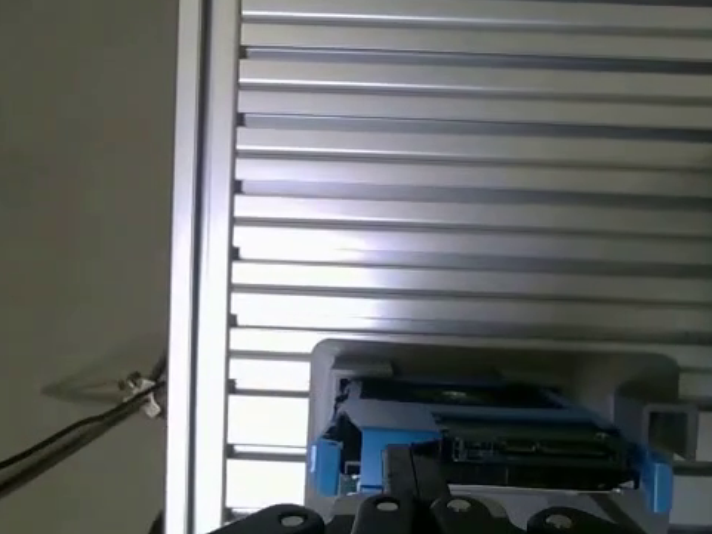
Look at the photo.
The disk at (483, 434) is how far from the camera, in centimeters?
approx. 20.2 cm

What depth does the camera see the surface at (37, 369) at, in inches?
approx. 46.9 in

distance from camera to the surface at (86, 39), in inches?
approx. 47.2 in

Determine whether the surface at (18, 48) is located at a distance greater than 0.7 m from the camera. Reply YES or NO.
YES

